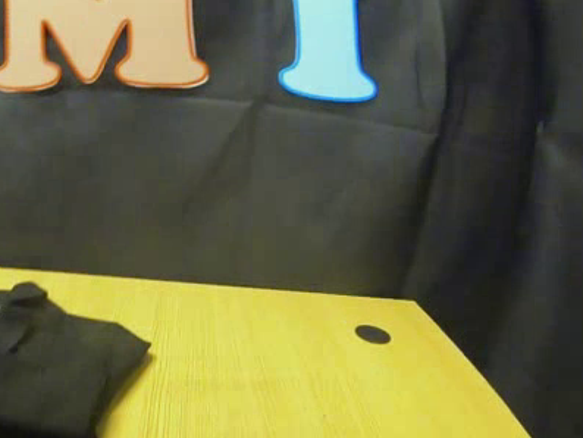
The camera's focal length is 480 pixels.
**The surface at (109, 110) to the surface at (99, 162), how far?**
0.101 metres

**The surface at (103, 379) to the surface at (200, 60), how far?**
0.592 metres

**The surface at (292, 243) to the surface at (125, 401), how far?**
0.486 metres

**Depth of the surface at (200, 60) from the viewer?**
0.769 metres

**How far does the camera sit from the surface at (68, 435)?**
0.331 metres

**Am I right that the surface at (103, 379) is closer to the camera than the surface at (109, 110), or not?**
yes

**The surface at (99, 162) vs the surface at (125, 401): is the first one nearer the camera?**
no

